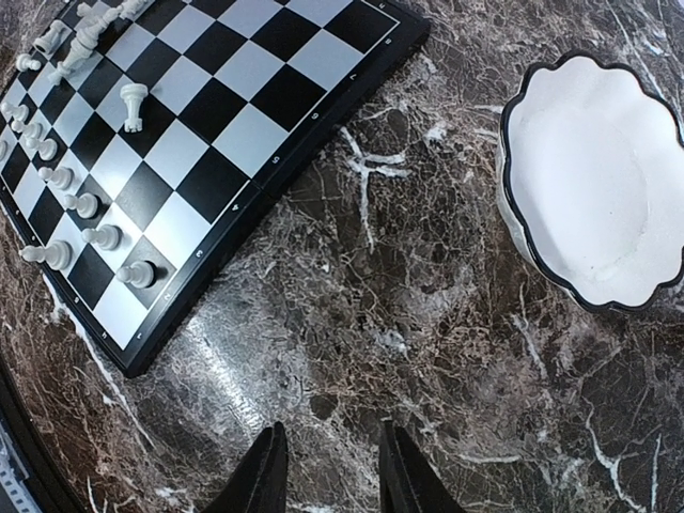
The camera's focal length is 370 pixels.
The board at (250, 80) lies ahead of the gripper tips, along the gripper axis, by 15.3 centimetres.
The off-center distance of the board from the gripper centerline is 4.8 centimetres to the left.
To bring the fingertips to the white scalloped bowl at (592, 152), the gripper must move 15.8 centimetres to the right, 6.8 centimetres up and 12.8 centimetres forward.
Relative to the jaws, the side-to-side position of the small cream pawn at (108, 235) is 13.2 centimetres to the left.
